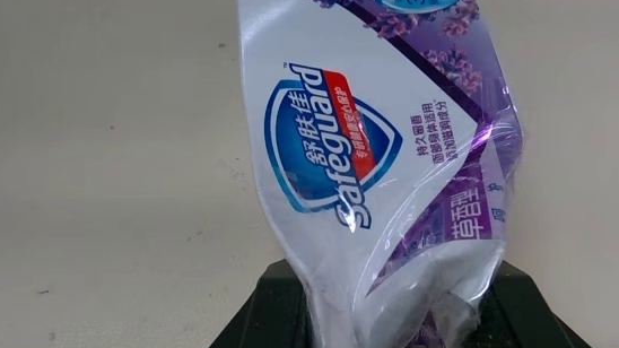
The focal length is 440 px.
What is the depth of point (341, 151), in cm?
8.5
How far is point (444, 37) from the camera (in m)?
0.097
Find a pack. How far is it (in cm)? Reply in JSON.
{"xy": [386, 131], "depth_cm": 8.7}
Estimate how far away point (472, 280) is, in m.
0.075
